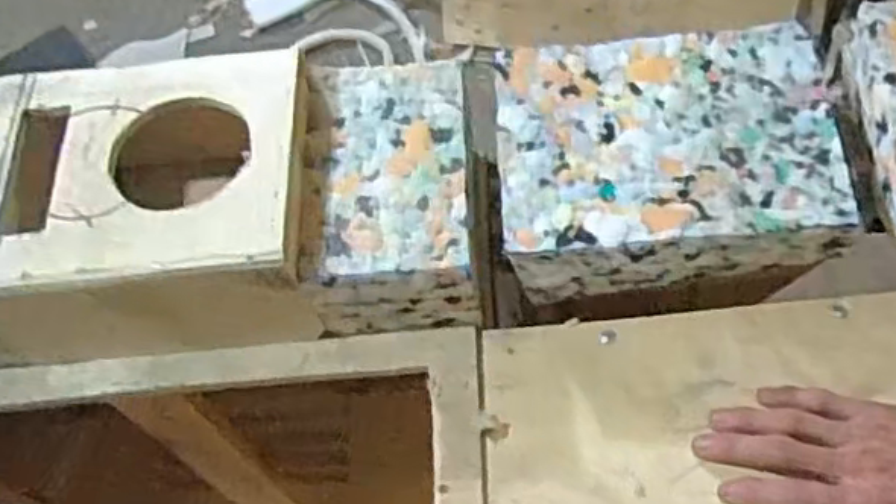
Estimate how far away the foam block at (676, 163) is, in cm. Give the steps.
Opposite edges: (500, 192), (848, 158)
Physical span ≈ 23.9 cm
Apparent span = √((848 - 500)² + (192 - 158)²) = 350 px
Focal length ≈ 880 px
Distance = focal length · physical span / apparent span = 880 · 23.9 / 350 = 60.1 cm
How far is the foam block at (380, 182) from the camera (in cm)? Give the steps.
Opposite edges: (378, 66), (395, 331)
Physical span ≈ 17.8 cm
Apparent span = √((395 - 378)² + (331 - 66)²) = 266 px
Distance = focal length · physical span / apparent span = 880 · 17.8 / 266 = 58.9 cm
